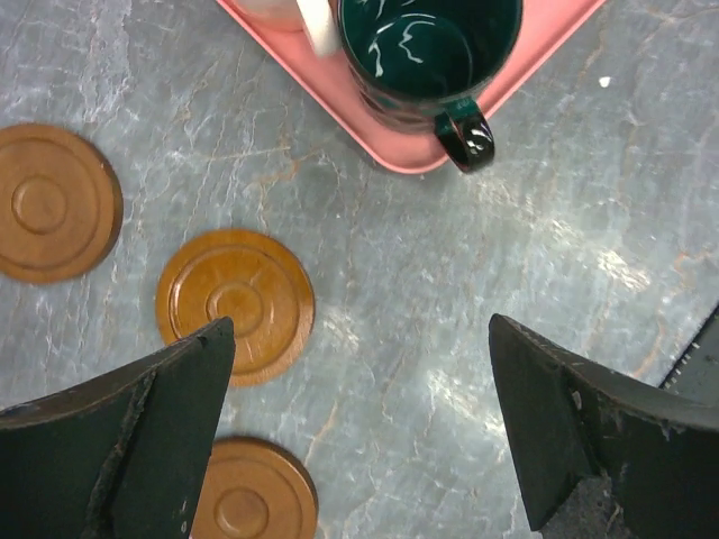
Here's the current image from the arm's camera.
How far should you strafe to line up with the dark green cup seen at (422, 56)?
Right: 4.0cm
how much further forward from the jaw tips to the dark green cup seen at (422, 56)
Around 20.9cm
